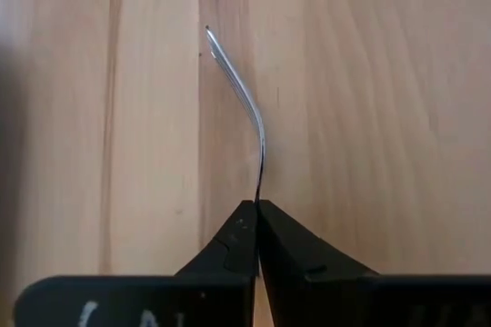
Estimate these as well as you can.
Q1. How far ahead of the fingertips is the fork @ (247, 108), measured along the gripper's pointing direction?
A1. 0.041 metres from the fingertips.

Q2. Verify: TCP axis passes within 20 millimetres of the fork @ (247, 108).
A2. No

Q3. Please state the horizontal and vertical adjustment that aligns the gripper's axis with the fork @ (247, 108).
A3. Go 0.001 metres left and 0.034 metres up.

